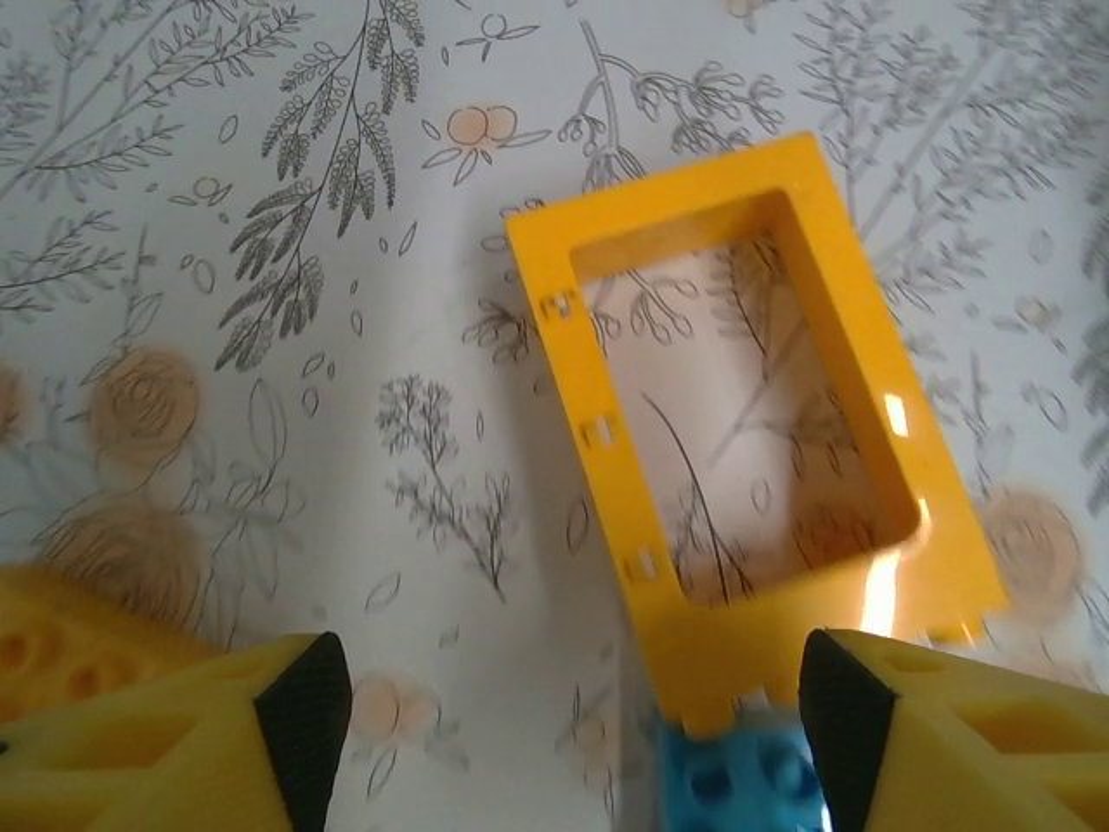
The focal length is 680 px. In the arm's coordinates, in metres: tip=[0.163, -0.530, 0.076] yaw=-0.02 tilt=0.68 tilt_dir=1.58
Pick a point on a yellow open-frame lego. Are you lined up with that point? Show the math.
Yellow open-frame lego: pixel (933, 581)
Spot straight below the gripper: (578, 632)
Offset right in the picture ≈ 0.063 m
Offset up in the picture ≈ 0.009 m
Picture right, in the arm's axes = (cos(yaw), sin(yaw)) = (cos(-0.02), sin(-0.02)) = (1.000, -0.020)
Picture up, in the arm's axes = (-sin(yaw), cos(yaw)) = (0.020, 1.000)
Move = offset right · picture right + offset up · picture up = 0.063 · (1.000, -0.020) + 0.009 · (0.020, 1.000) = (0.063, 0.008) m
Goal = tip + move = (0.163, -0.530) + (0.063, 0.008) = (0.226, -0.522) m
Length of the move = √(0.063² + 0.008²) = 0.064 m
Lined up (within 0.02 m)? 0.064 ≥ 0.02, so no
